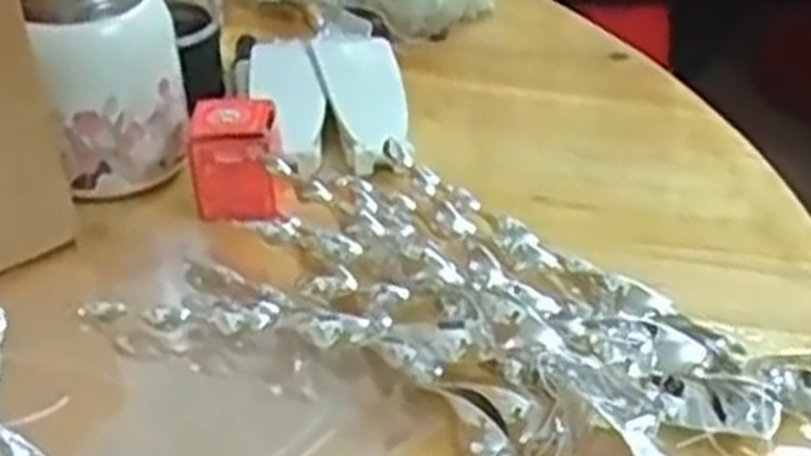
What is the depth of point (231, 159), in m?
0.608
